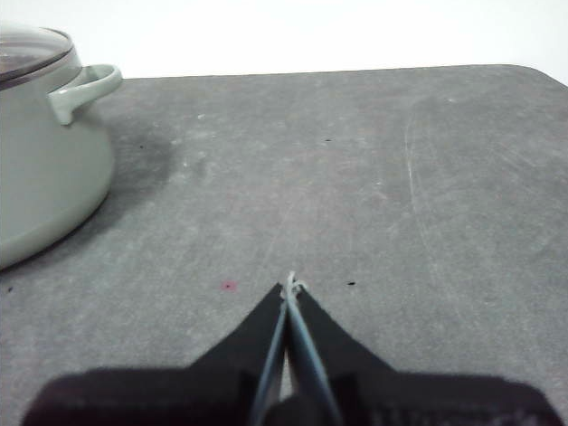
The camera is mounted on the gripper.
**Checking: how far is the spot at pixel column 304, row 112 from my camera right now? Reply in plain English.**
In this image, the depth of the spot at pixel column 304, row 112 is roughly 565 mm.

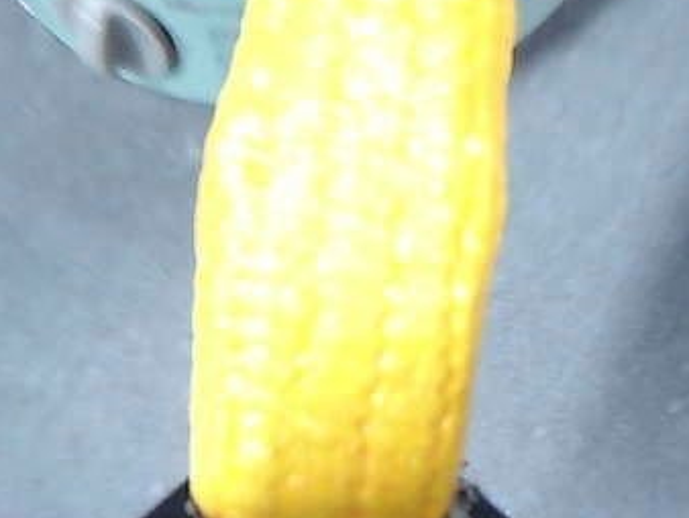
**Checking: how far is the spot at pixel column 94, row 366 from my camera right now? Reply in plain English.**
In this image, the depth of the spot at pixel column 94, row 366 is roughly 351 mm.

